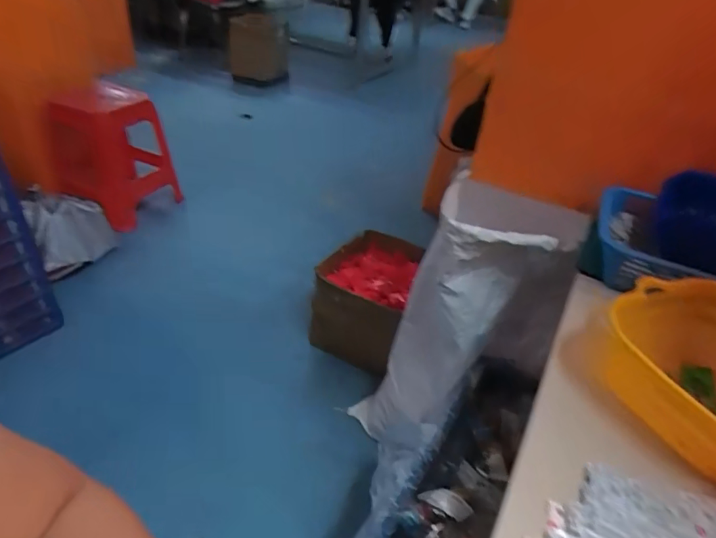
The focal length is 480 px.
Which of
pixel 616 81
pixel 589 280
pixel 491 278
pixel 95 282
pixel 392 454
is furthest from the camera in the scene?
pixel 95 282

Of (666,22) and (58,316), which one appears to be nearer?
(666,22)

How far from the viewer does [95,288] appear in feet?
5.499

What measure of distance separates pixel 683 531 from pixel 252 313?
1570mm

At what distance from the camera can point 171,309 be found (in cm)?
176.5

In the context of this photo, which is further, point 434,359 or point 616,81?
point 616,81

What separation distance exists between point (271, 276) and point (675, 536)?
5.274 ft

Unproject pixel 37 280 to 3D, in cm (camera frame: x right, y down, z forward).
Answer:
(-89.4, 3.5, 135.9)

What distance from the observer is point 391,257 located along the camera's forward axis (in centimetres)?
143.7

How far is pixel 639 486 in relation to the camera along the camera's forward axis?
14.44 inches

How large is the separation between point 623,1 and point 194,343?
5.277ft

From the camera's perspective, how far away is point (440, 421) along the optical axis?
0.815 meters

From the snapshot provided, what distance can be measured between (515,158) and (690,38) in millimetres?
470

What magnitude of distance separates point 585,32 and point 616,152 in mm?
409

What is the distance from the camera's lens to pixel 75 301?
1.660 m

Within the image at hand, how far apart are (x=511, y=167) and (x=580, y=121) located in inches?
8.52

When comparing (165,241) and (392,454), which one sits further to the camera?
(165,241)

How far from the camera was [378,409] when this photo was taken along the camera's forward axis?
1.207 m

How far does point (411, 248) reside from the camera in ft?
4.701

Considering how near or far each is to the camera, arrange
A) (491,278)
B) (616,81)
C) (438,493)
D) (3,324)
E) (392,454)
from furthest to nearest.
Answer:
(3,324)
(616,81)
(392,454)
(491,278)
(438,493)

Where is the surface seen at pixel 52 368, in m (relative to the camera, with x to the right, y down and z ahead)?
(-1.040, 0.341, 1.637)

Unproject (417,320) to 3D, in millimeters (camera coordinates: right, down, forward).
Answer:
(128, 113, 1028)

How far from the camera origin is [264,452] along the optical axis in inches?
66.28
